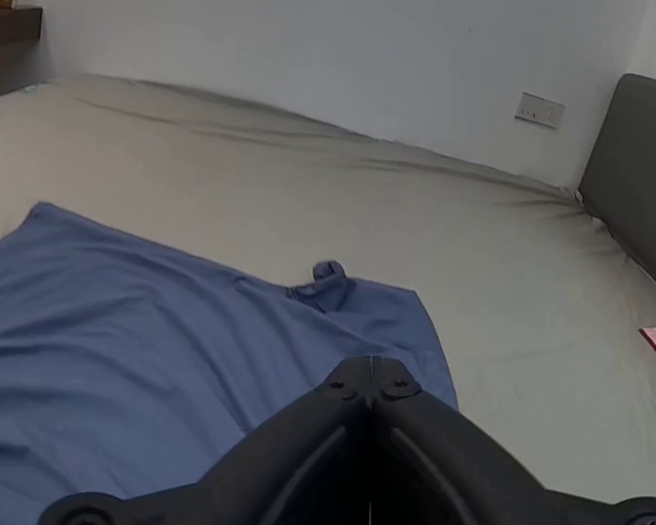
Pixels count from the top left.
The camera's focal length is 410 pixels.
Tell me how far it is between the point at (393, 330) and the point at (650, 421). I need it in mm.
434
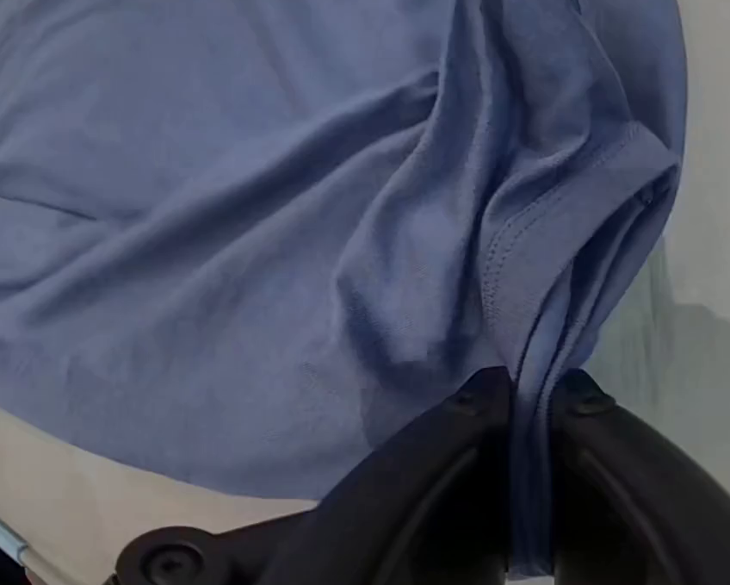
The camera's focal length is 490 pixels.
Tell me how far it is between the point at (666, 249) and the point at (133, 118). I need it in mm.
280
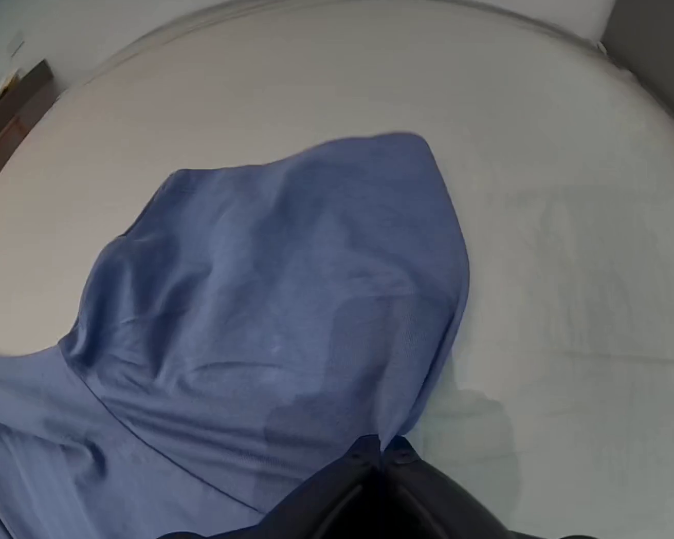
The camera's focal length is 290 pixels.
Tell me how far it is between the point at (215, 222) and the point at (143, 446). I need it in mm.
162
